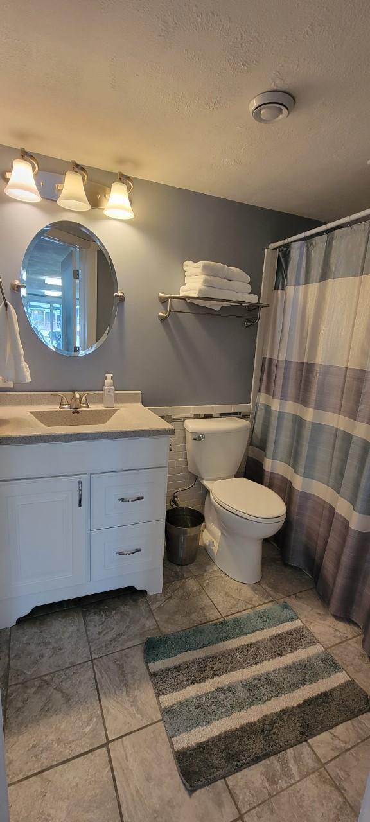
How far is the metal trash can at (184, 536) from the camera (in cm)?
194.3
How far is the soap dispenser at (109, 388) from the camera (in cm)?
181.8
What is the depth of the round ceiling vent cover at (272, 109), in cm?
117.0
